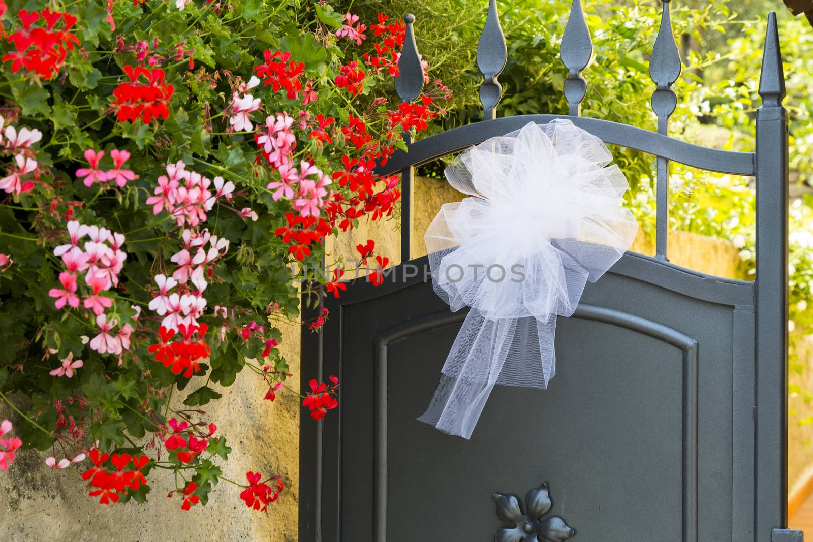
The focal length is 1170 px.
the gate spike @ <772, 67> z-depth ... 209.6 centimetres
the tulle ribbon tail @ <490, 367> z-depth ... 219.3 centimetres
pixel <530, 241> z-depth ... 218.4 centimetres
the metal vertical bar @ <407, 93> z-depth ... 235.5 centimetres
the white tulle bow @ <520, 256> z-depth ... 217.9 centimetres
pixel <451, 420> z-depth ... 224.2 centimetres
